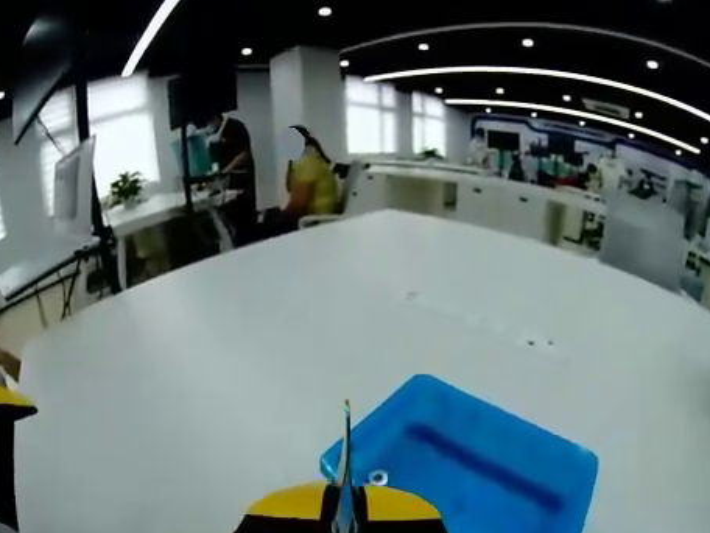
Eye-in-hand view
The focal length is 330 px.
(1) Estimate the camera's range to pixel (128, 91). [mm] Just the number.
Solution: 3065
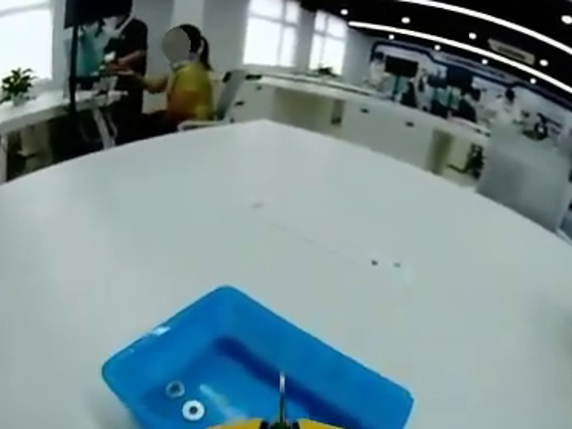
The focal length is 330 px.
(2) Estimate the camera's range to pixel (295, 49). [mm] Just the number.
Solution: 5339
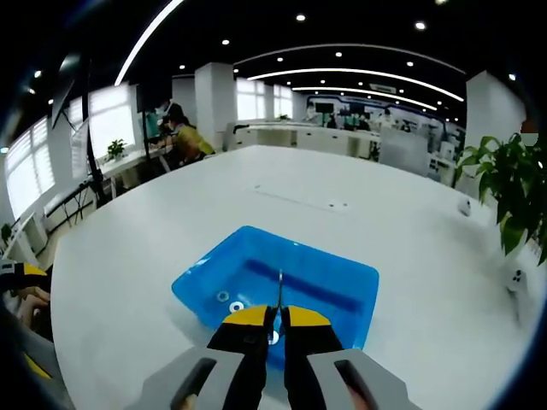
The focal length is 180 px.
(3) Estimate the camera's range to the blue container near (341, 287). [mm] Just the number.
Solution: 180
